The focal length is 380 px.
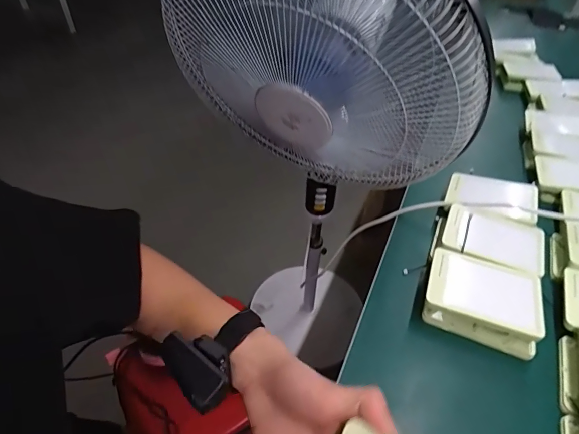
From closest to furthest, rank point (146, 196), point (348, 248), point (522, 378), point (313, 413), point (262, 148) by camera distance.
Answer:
point (313, 413) < point (522, 378) < point (262, 148) < point (146, 196) < point (348, 248)

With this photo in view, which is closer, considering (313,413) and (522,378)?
(313,413)

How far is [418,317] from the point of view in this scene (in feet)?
1.605

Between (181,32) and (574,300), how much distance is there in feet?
1.976

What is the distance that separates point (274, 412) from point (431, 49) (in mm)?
432

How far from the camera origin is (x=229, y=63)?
0.510m

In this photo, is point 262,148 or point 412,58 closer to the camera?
point 412,58

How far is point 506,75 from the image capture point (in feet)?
3.370

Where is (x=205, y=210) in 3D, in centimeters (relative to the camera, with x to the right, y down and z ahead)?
(-20.8, -1.6, 96.1)

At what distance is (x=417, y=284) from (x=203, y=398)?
0.328 metres

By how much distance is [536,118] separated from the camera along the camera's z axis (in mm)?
805

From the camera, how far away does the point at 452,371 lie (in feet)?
1.483

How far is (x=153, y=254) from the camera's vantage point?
0.434 meters

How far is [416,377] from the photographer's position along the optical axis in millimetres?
454

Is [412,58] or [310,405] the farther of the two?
[412,58]

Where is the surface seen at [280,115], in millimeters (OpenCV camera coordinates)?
(-10, -124, 462)

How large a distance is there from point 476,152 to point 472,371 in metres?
0.843

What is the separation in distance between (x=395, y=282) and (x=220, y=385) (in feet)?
0.964

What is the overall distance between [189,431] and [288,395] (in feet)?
1.478

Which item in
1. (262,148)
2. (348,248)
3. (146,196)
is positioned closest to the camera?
(262,148)

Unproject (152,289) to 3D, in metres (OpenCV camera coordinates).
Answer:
(-0.144, 0.077, 0.410)

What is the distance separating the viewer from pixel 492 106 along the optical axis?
103.6 cm

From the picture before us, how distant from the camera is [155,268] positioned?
0.422 m
